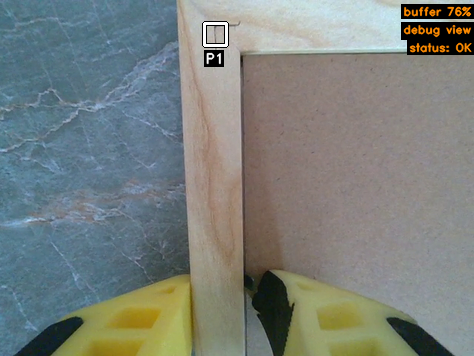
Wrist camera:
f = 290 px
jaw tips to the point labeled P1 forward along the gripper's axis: 1.0 cm
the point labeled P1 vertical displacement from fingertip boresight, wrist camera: 7.3 cm up
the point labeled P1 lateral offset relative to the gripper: 0.6 cm to the left
